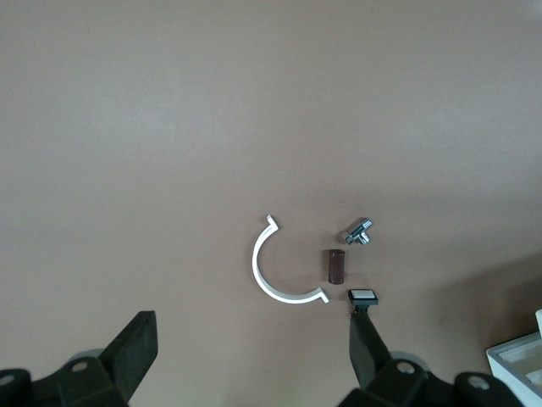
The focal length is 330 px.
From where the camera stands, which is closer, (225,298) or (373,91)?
(373,91)

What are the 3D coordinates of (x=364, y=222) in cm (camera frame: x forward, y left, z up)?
(60.6, -16.8, -2.9)

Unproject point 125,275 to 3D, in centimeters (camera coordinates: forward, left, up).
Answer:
(63.5, 28.7, -13.4)

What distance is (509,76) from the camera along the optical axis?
584 mm

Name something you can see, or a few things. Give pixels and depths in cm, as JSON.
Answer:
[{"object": "metal fitting", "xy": [361, 231], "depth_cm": 60.6}, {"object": "white curved clip", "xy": [265, 285], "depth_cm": 62.1}, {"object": "small brown block", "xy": [337, 264], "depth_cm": 61.1}, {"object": "white-capped switch", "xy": [364, 297], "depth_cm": 61.9}]

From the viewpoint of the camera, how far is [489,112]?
59.3 cm

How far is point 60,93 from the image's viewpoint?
1.894 ft

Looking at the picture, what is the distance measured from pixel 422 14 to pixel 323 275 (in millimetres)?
500

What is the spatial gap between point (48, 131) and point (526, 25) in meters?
0.87

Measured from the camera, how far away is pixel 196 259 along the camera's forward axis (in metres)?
0.63

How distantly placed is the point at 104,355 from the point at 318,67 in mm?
567

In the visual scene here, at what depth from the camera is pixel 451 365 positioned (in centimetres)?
67.5

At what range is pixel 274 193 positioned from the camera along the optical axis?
2.009ft

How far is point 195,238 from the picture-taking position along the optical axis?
62.4cm

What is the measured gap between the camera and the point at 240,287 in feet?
2.10

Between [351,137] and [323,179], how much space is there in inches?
3.56

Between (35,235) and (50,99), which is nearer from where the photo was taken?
(50,99)

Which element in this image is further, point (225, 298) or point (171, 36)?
point (225, 298)
